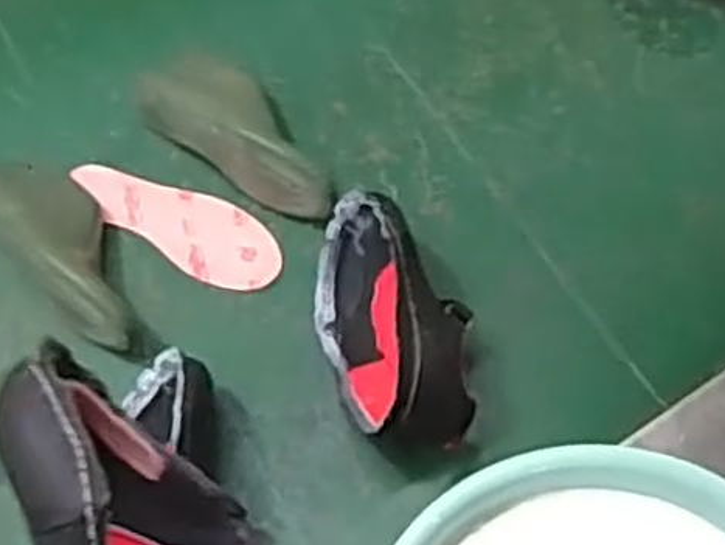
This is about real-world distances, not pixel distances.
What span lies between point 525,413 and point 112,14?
571 millimetres

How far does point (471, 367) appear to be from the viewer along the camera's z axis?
0.902 metres

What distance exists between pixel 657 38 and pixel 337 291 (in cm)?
40.1

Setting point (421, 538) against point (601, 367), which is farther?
point (601, 367)

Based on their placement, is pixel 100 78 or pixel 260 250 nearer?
pixel 260 250

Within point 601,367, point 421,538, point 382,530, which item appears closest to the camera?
point 421,538

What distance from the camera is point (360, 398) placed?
868 millimetres

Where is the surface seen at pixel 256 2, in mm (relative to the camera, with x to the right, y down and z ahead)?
(-104, -266, 1083)

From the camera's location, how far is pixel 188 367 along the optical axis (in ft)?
2.795

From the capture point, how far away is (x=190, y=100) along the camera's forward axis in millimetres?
960

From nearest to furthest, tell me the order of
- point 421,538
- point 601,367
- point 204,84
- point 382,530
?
1. point 421,538
2. point 382,530
3. point 601,367
4. point 204,84

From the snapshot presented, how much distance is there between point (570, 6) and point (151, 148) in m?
0.420

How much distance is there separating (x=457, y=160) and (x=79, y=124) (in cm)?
35.5

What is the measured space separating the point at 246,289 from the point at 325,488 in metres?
0.197

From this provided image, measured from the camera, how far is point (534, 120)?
1.003 m

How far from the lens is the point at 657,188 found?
3.171 feet

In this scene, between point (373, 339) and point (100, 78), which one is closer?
point (373, 339)

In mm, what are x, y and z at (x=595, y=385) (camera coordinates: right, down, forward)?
(190, 92, 877)

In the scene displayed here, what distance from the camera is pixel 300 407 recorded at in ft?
2.859

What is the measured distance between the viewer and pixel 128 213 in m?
0.973

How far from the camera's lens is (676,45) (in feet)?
3.391

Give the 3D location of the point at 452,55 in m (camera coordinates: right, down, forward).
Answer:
(0.085, -0.205, 1.034)

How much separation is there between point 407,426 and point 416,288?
10.4cm
